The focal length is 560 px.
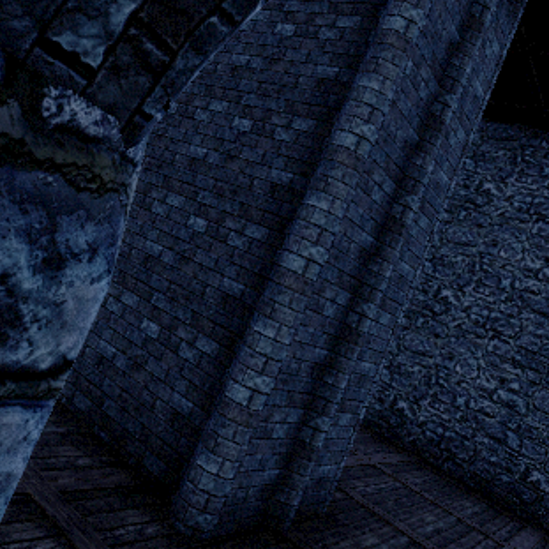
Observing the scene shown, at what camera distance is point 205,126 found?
7.87m

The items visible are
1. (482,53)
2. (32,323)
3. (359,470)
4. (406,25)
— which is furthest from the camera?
(359,470)

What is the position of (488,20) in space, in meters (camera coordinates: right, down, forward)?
(2.92, -3.51, 7.54)

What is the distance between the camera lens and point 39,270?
55.8 inches

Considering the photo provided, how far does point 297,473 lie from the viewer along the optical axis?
7.42 m

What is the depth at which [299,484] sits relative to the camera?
743cm

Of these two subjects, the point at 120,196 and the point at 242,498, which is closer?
the point at 120,196

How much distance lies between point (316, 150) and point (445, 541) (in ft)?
23.3

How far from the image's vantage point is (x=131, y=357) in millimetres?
7575

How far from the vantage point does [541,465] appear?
50.3 feet

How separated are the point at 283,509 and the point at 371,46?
5639 millimetres

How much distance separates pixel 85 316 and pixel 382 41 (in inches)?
227

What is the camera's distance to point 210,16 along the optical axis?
4.66 ft

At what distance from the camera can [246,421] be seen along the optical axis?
6290 mm

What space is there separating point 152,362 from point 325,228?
2885 mm

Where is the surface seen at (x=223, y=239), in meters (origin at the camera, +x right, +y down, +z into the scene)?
(-0.67, -0.49, 7.27)

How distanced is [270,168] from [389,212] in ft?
5.34

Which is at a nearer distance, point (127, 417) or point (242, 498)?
point (242, 498)

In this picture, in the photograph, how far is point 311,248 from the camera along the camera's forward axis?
628cm

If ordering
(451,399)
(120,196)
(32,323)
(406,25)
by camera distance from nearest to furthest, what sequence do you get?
(32,323), (120,196), (406,25), (451,399)

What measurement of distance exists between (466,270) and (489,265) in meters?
0.63

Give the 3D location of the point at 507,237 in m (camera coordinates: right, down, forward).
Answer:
(6.54, -1.18, 16.65)

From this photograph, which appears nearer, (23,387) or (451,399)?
(23,387)
